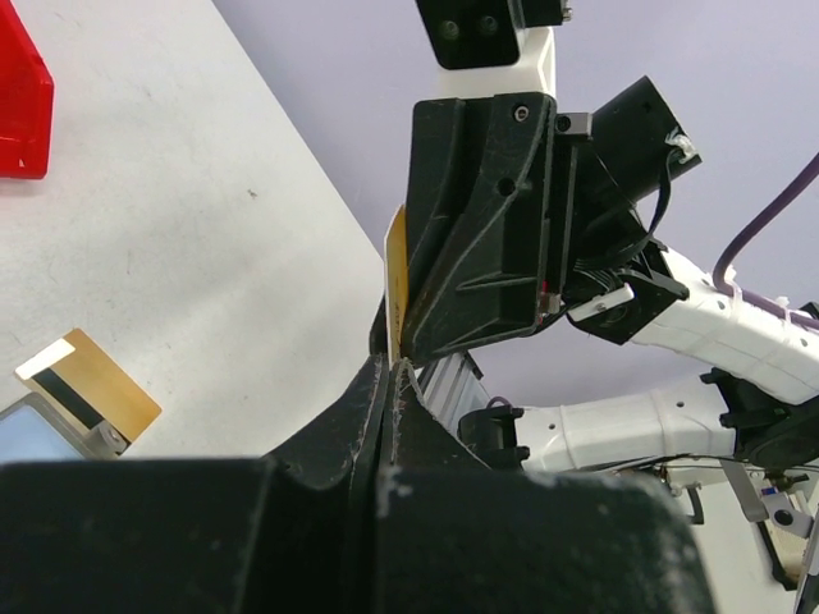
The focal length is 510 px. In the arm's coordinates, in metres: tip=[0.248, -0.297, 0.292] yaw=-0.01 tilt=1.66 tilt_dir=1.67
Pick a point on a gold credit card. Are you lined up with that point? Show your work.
Gold credit card: at (397, 274)
Spot straight below the gripper: (2, 572)
Error right in the picture ≈ -0.005 m (as if seen from straight overhead; perspective puts the point's pixel right of the landing spot)
Error up in the picture ≈ 0.035 m
Picture right, in the arm's axes = (cos(yaw), sin(yaw)) = (cos(-0.01), sin(-0.01)) = (1.000, -0.010)
Picture up, in the arm's axes = (-sin(yaw), cos(yaw)) = (0.010, 1.000)
Move = error right · picture right + error up · picture up = -0.005 · (1.000, -0.010) + 0.035 · (0.010, 1.000) = (-0.005, 0.035) m
New position = tip + move = (0.248, -0.297) + (-0.005, 0.035) = (0.243, -0.262) m
Distance to move = √((-0.005)² + 0.035²) = 0.035 m
Lined up (within 0.02 m)? 0.035 ≥ 0.02, so no
